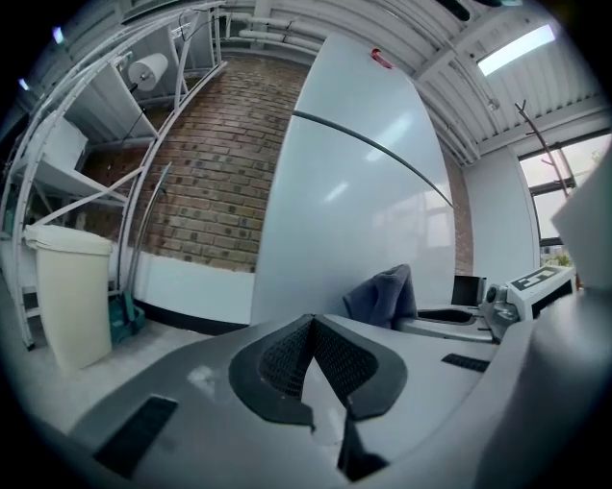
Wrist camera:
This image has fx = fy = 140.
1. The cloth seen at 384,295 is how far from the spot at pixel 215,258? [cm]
Roughly 79.2 centimetres.
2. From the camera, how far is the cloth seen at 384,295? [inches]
Roughly 4.9 inches.
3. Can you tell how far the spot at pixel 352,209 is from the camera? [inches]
Roughly 8.0 inches.
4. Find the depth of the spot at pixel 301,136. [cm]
Roughly 18.6 centimetres.
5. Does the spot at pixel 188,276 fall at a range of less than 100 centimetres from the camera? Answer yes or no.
Yes.
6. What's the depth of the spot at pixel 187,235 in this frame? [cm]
Roughly 65.8 centimetres.
